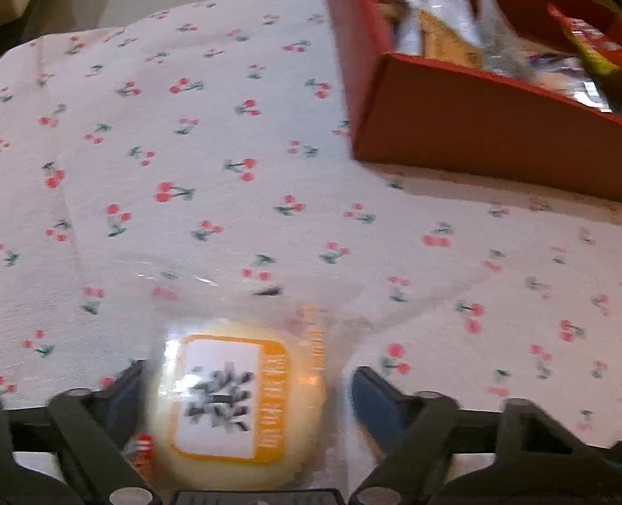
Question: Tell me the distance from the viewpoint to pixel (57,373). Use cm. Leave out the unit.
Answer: 13.6

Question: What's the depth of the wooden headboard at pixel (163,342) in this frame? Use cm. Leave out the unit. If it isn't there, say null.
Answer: null

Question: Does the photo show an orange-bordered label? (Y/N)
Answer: Y

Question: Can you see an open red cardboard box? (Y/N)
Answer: Y

